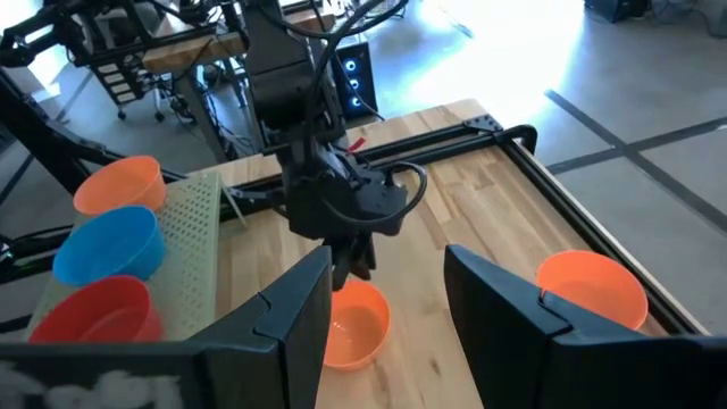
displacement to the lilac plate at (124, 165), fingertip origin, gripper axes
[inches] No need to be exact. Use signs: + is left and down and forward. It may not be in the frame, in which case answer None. None
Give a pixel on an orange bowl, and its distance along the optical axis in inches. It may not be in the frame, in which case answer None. (353, 324), 20 in
